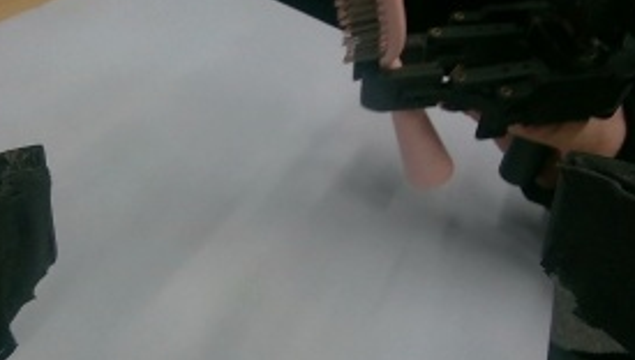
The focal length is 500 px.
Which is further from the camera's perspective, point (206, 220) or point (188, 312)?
point (206, 220)

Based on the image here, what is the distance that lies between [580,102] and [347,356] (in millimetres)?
182

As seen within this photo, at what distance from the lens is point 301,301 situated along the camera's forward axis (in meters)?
0.312

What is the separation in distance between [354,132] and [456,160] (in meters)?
0.091

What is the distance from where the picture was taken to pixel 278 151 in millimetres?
398

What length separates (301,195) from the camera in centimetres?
37.3

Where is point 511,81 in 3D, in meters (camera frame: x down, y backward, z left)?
(-0.049, -0.257, -0.094)

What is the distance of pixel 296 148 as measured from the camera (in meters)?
0.405

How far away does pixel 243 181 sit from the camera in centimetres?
36.6

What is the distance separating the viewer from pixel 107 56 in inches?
16.53

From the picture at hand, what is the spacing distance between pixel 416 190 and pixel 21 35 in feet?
1.196

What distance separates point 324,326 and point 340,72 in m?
0.274

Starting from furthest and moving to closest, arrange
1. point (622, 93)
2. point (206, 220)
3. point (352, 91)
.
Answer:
point (352, 91) → point (206, 220) → point (622, 93)

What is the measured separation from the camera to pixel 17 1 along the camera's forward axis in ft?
1.546

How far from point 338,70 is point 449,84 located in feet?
0.831

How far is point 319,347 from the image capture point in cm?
29.6

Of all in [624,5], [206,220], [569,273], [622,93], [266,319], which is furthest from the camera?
[206,220]

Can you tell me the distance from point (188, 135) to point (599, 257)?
1.093ft

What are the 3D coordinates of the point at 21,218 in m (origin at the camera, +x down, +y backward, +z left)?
(0.006, -0.072, 0.045)

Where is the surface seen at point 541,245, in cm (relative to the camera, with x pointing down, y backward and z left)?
(4.9, -40.8, -16.7)

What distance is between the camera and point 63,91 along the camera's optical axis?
14.77 inches

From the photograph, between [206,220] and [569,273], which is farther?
[206,220]

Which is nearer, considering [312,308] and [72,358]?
[72,358]
